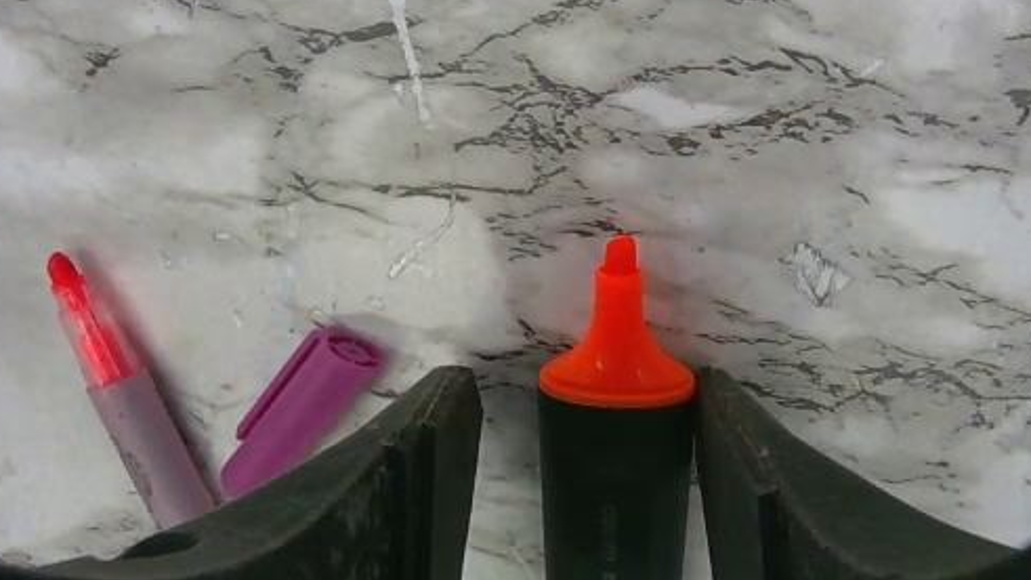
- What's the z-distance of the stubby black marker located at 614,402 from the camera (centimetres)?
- It's roughly 13.8 centimetres from the lens.
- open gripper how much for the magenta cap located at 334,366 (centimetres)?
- Around 1.4 centimetres, I'd say.
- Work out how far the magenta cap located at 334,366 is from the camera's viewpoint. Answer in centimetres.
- 14.8 centimetres.
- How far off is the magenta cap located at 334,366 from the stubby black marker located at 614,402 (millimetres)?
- ~52 millimetres
